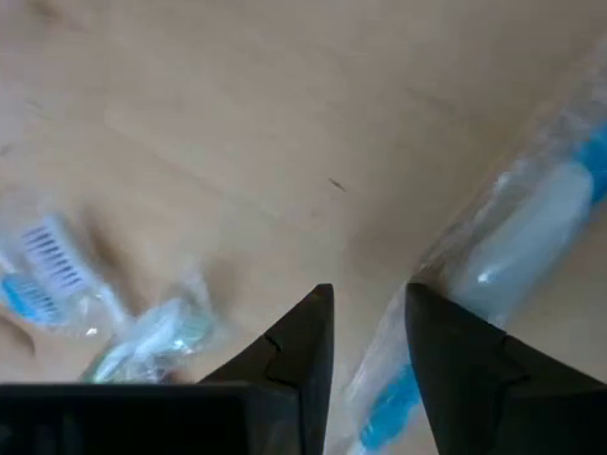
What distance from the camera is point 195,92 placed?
11.0cm

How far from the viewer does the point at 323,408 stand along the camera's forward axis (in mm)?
80

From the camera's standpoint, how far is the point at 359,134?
0.311ft

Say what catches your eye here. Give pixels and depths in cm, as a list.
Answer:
- wrapped blue toothbrush [529,228]: 8.6 cm

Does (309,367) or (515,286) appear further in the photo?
(515,286)

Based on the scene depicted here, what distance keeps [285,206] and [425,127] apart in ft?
0.147

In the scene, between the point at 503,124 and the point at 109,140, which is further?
the point at 109,140

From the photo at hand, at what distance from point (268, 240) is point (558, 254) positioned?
0.076 meters

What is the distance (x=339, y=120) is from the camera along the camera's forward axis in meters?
0.095

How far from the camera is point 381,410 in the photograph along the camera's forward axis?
0.134 metres

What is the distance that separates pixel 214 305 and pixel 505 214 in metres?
0.104

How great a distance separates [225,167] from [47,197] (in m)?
0.093

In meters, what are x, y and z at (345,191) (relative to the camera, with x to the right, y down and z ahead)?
(0.011, -0.009, 0.104)

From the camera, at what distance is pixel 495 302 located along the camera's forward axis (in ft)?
0.322

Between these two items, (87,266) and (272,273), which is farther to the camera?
(87,266)

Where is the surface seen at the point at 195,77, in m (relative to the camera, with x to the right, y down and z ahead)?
(-0.028, -0.039, 0.108)

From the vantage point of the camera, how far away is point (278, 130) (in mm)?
104

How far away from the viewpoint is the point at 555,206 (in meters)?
0.082
